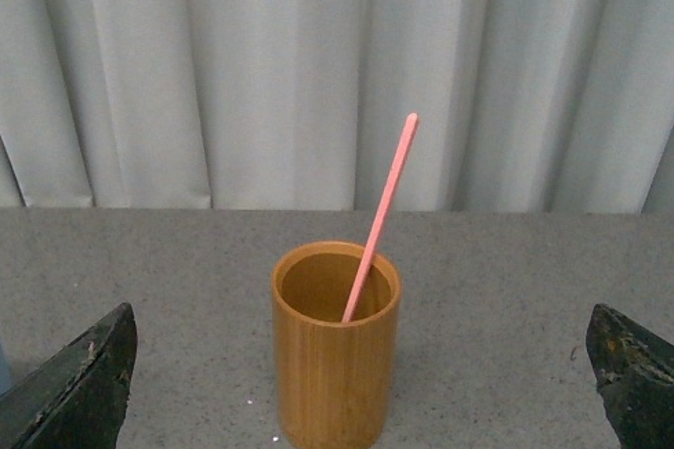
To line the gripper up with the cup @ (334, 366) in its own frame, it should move 1 cm right and 19 cm down.
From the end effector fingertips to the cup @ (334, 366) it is 25 cm.
